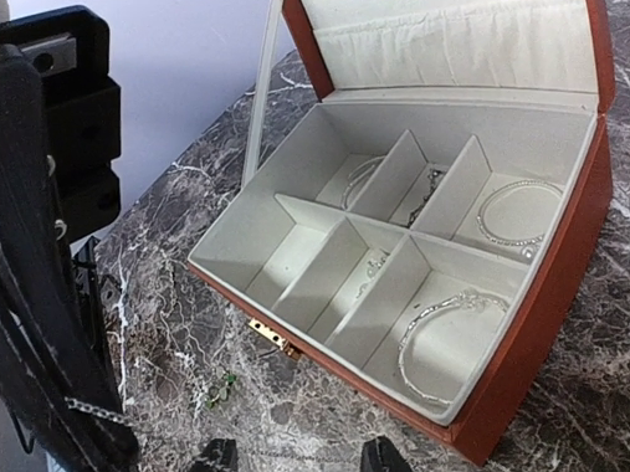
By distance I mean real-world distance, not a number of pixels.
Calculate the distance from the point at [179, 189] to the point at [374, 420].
0.439 meters
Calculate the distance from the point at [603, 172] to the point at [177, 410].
0.325 meters
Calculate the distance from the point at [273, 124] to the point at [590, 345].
0.433 meters
